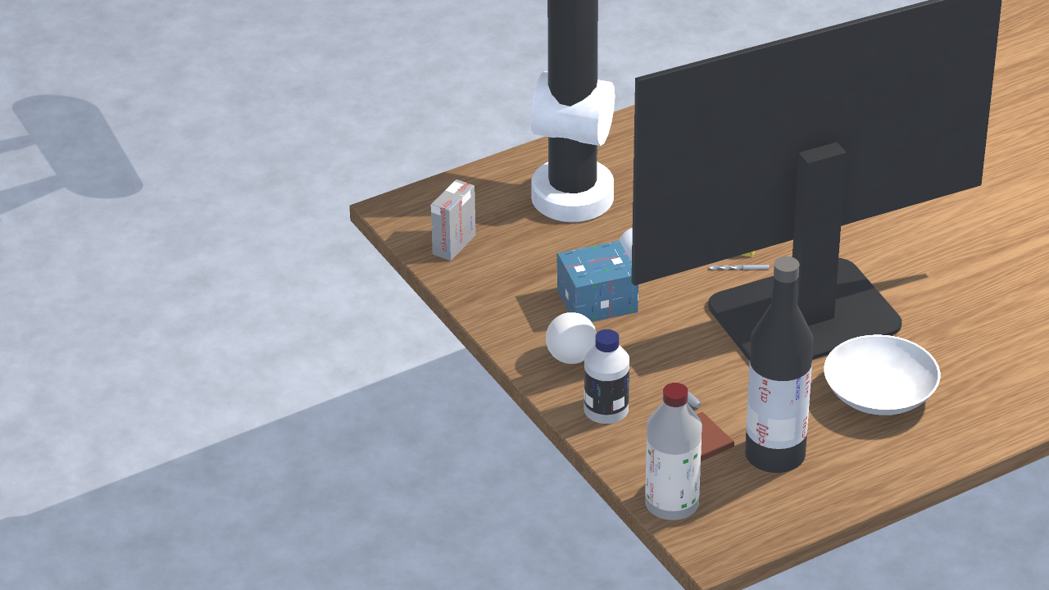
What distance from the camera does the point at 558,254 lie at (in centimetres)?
390.5

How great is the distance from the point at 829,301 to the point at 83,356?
1.573 metres

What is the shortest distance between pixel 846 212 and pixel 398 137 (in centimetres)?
174.4

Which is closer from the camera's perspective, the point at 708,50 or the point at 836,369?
the point at 836,369

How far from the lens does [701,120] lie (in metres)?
3.615

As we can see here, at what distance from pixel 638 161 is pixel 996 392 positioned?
575mm

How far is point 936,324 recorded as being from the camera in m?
3.887

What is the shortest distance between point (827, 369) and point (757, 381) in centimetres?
20.5

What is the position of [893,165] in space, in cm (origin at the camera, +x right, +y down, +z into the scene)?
(47.7, -16.7, 380.2)

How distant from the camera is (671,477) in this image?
355.3cm

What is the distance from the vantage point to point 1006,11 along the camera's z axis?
4469 millimetres

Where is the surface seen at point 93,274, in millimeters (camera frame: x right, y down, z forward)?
(-748, -36, 5113)

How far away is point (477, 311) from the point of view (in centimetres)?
391.5

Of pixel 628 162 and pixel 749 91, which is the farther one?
pixel 628 162

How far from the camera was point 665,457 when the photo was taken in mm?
3535

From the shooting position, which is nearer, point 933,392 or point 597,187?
point 933,392

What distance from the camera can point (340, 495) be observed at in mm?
4665
